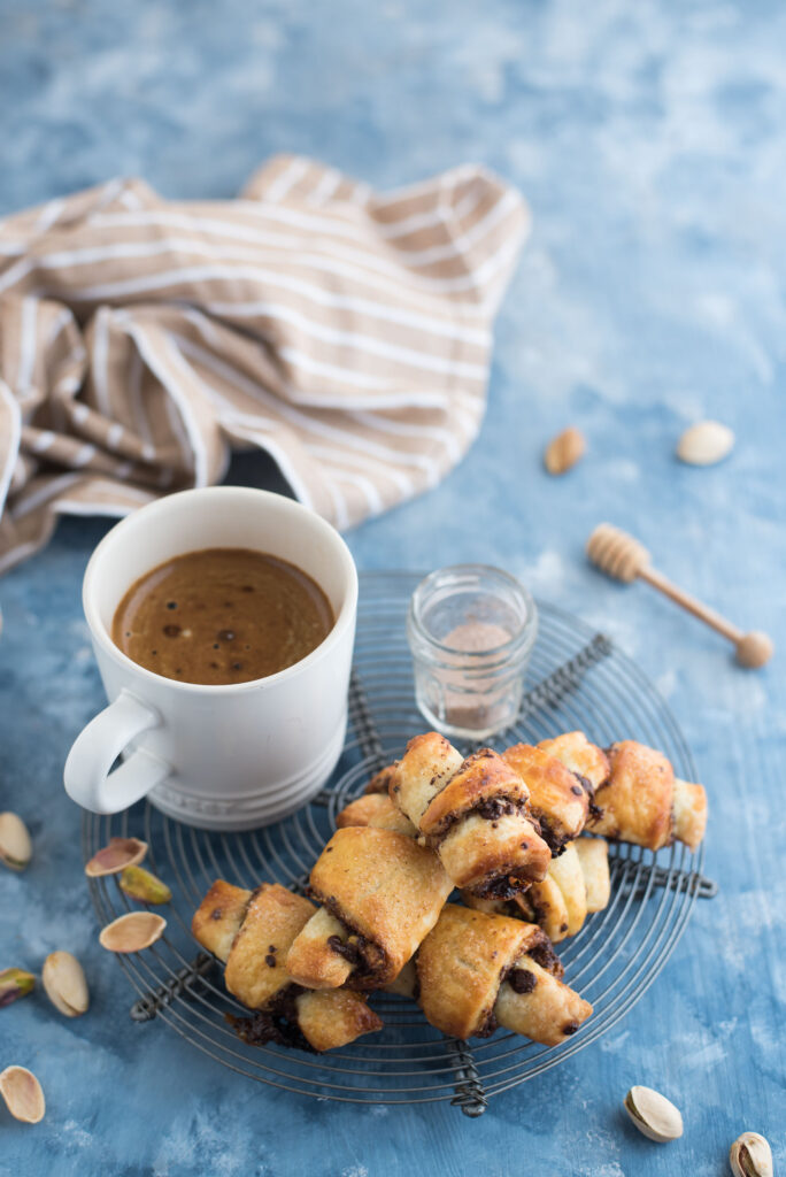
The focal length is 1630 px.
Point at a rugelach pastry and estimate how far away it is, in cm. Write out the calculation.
Location: (264, 969)
Edge pixels: (210, 889), (336, 1046)
Size in pixels = sqrt((336 - 210)**2 + (1046 - 889)**2) = 201 px
Real size ~ 6.2 cm
Distance = focal length * real size / size in pixels = 1630 * 6.2 / 201 = 50.3 cm
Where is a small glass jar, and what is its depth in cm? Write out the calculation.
Location: (471, 648)
Edge pixels: (469, 738), (474, 564)
Size in pixels = sqrt((474 - 469)**2 + (738 - 564)**2) = 174 px
Real size ~ 6.4 cm
Distance = focal length * real size / size in pixels = 1630 * 6.4 / 174 = 60.0 cm
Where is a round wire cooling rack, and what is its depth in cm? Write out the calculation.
Location: (299, 840)
Edge pixels: (135, 1015), (685, 746)
Size in pixels = sqrt((685 - 135)**2 + (1015 - 746)**2) = 612 px
Real size ~ 20.9 cm
Distance = focal length * real size / size in pixels = 1630 * 20.9 / 612 = 55.7 cm
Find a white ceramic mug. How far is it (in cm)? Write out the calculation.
Location: (223, 722)
Edge pixels: (190, 823), (246, 489)
Size in pixels = sqrt((246 - 190)**2 + (823 - 489)**2) = 339 px
Real size ~ 11.1 cm
Distance = focal length * real size / size in pixels = 1630 * 11.1 / 339 = 53.4 cm
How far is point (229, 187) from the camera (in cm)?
83.3
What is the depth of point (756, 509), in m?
0.702
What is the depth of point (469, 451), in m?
0.724
